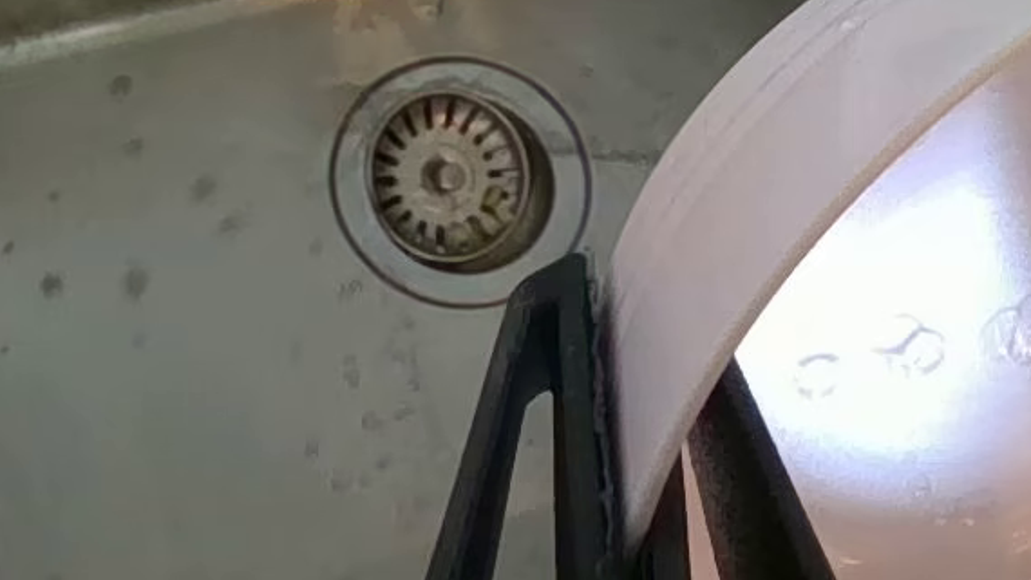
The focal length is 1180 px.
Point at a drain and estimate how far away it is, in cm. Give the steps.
Pixel: (456, 150)
Edge pixels: (356, 250), (556, 106)
Span in pixels = √((556 - 356)² + (250 - 106)²) = 246 px
Physical span ≈ 11.6 cm
Distance from the camera = focal length · physical span / span in pixels = 1180 · 11.6 / 246 = 55.6 cm
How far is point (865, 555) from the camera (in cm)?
17.8
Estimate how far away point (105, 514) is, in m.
0.483
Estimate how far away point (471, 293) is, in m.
0.527
